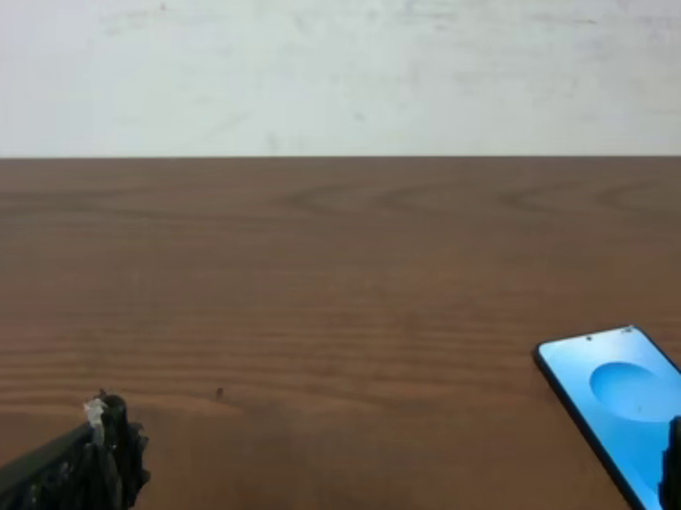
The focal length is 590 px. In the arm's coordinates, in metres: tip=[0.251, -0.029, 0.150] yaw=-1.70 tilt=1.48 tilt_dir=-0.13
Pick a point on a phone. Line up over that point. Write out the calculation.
Phone: pixel (622, 386)
Going straight down, the gripper lands: below the picture
Error right in the picture ≈ 0.125 m
Error up in the picture ≈ 0.175 m
Picture right, in the arm's axes = (cos(yaw), sin(yaw)) = (cos(-1.70), sin(-1.70)) = (-0.129, -0.992)
Picture up, in the arm's axes = (-sin(yaw), cos(yaw)) = (0.992, -0.129)
Move = error right × picture right + error up × picture up = 0.125 × (-0.129, -0.992) + 0.175 × (0.992, -0.129) = (0.157, -0.147) m
New position = tip + move = (0.251, -0.029) + (0.157, -0.147) = (0.408, -0.176) m
Length of the move = √(0.157² + (-0.147)²) = 0.215 m
Lined up already (within 0.02 m)? 0.215 ≥ 0.02, so no
